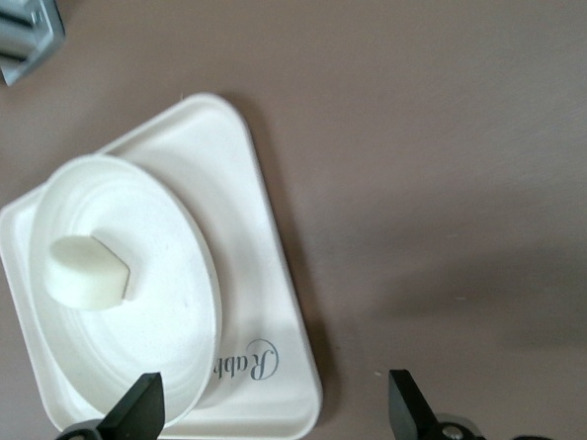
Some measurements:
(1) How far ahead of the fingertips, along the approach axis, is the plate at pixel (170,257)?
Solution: 114 mm along the approach axis.
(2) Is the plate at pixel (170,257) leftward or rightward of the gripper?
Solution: Left.
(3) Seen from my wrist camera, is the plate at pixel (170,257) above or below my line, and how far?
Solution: Estimate: 34 mm up.
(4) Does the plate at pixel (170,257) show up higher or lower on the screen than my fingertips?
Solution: In the image, the plate at pixel (170,257) appears higher than the fingertips.
